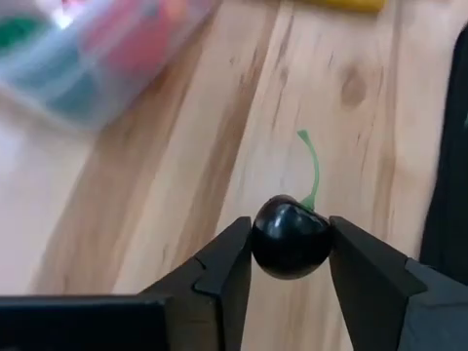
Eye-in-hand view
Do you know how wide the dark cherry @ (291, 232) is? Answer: 2.5 centimeters
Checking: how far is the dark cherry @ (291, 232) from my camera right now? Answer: 9.3 centimeters
